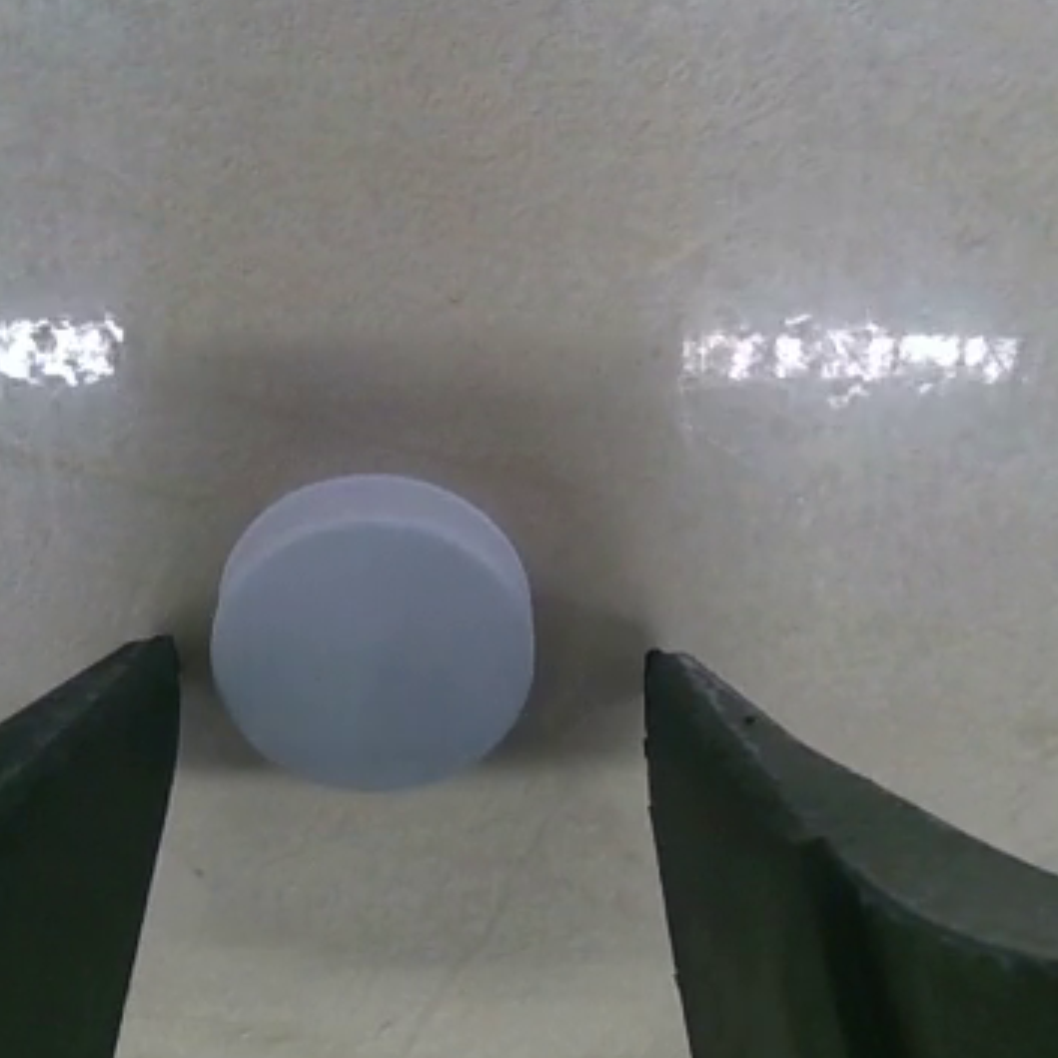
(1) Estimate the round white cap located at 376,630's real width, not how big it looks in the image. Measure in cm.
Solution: 3.8cm
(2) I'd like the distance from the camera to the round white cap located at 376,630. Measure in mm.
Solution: 139mm
